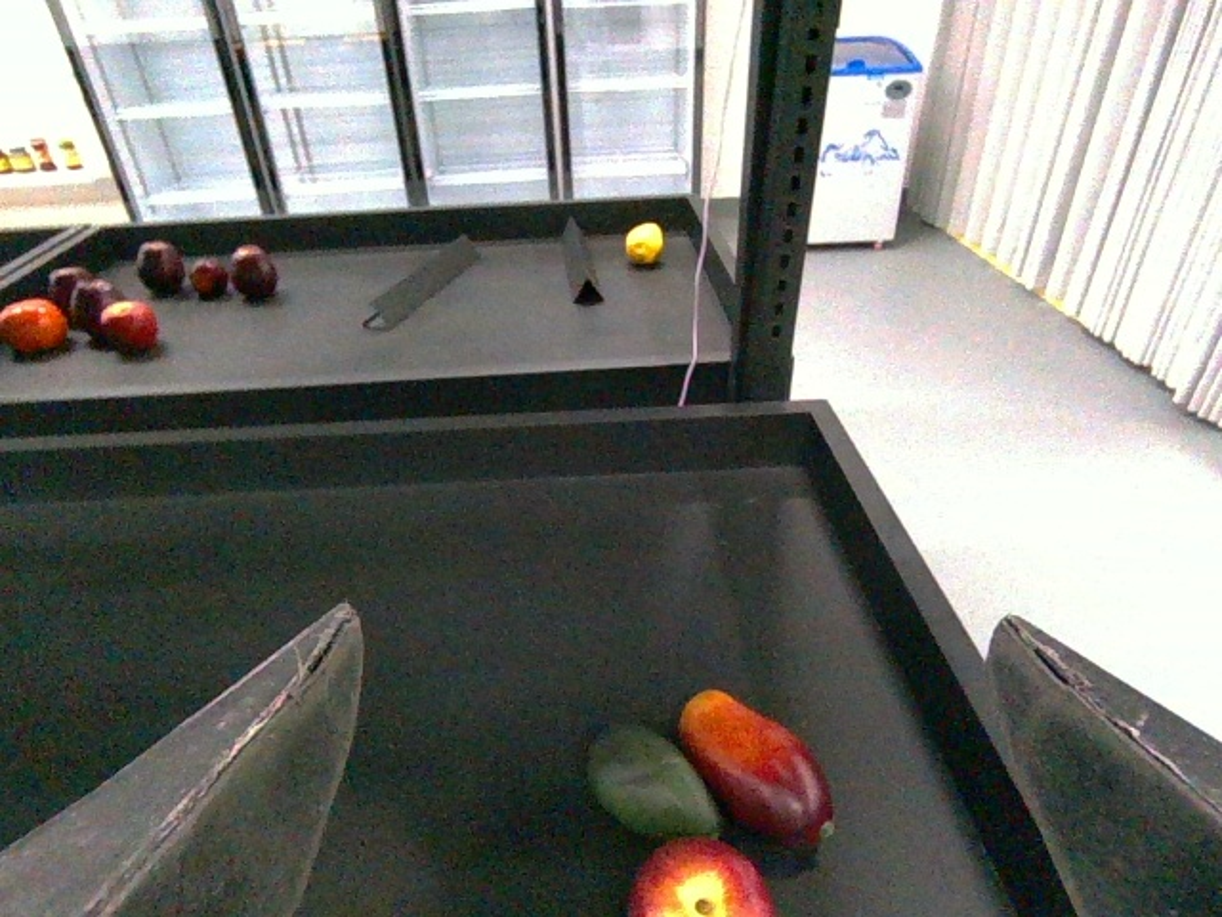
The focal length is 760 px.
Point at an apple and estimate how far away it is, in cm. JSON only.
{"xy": [701, 881], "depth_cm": 40.7}
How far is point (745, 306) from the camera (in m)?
0.821
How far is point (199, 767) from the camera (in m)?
0.070
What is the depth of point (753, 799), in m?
0.475
